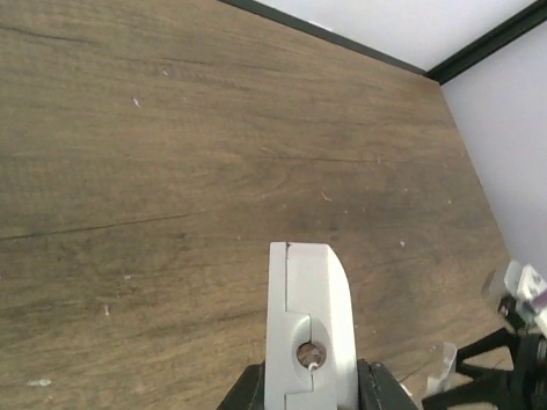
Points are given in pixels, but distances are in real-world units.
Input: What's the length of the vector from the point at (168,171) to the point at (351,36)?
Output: Around 0.437 meters, point to point.
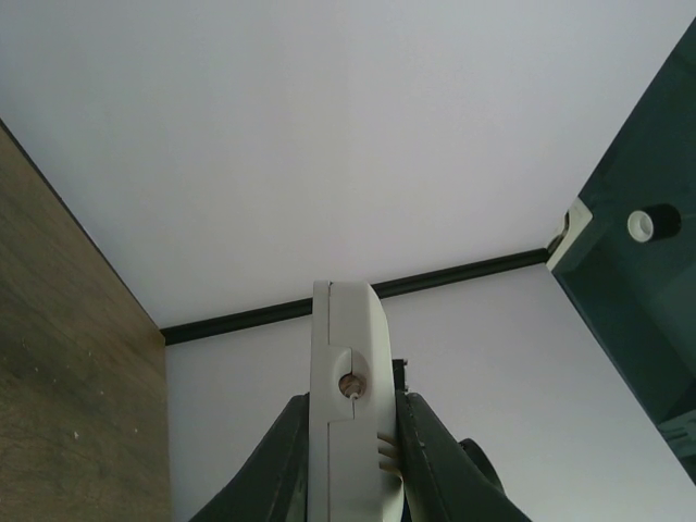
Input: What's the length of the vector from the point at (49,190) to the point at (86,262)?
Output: Around 0.107 meters, point to point.
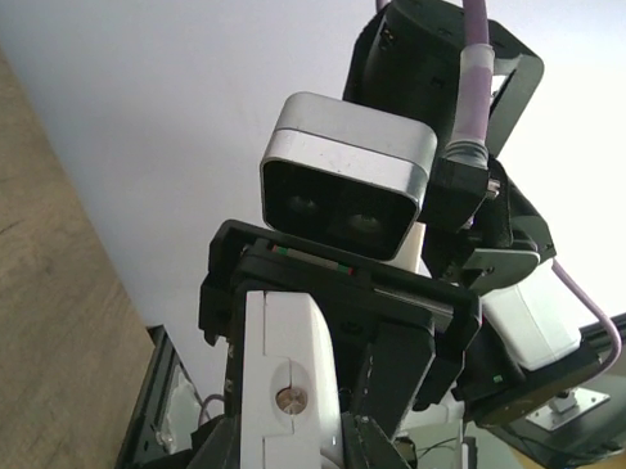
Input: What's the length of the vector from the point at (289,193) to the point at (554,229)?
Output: Around 0.794 meters, point to point.
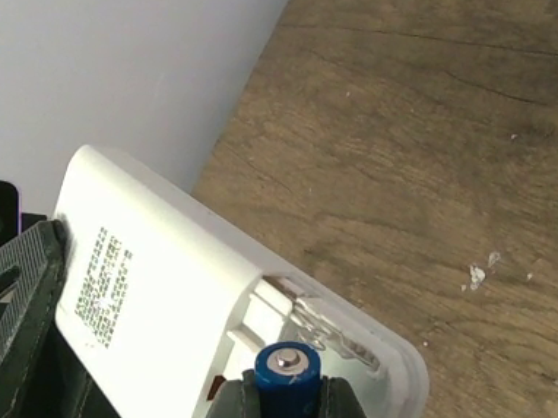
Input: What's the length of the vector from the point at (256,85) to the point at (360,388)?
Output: Around 0.514 meters, point to point.
